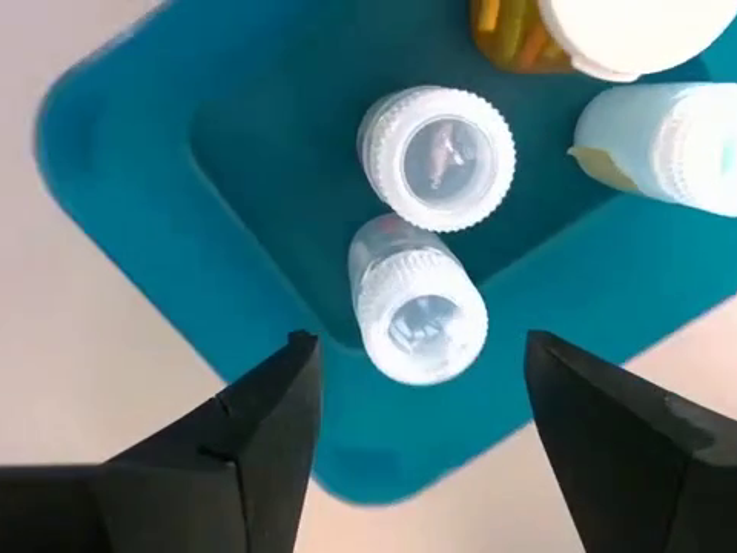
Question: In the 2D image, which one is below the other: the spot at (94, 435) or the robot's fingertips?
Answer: the spot at (94, 435)

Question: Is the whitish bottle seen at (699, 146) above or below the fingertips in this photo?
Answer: above

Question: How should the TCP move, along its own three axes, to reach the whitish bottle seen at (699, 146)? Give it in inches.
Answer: right by 2.5, then up by 1.7, then forward by 1.0

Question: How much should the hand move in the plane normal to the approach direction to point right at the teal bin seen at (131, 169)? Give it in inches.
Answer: left by 3.0, then up by 1.4

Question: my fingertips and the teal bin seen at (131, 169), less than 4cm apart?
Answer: no

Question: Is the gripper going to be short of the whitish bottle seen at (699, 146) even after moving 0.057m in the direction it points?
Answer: no

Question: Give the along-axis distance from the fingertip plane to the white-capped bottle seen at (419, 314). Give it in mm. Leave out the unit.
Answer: 16

